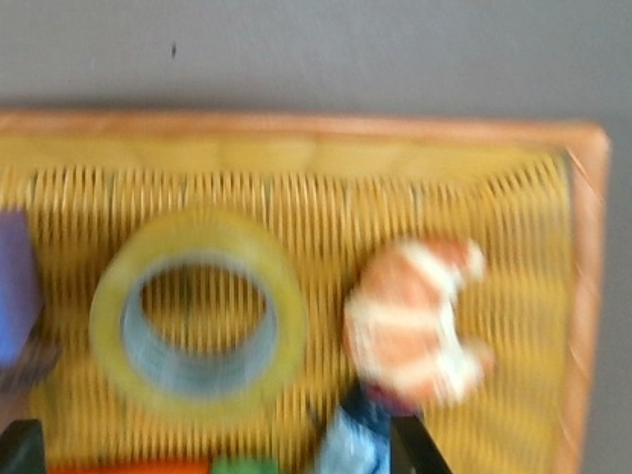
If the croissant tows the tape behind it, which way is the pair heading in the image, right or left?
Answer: right
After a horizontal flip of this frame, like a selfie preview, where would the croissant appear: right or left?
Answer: left
